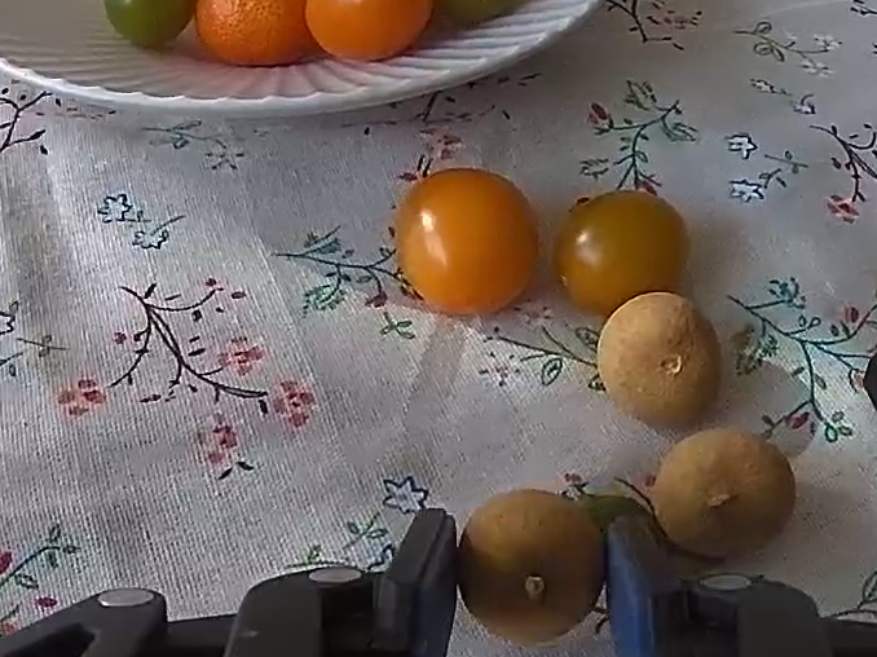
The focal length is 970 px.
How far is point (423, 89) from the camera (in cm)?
20.3
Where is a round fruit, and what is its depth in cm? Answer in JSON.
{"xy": [467, 226], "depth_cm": 20.1}
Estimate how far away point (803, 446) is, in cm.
19.6
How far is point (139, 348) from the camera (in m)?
0.191
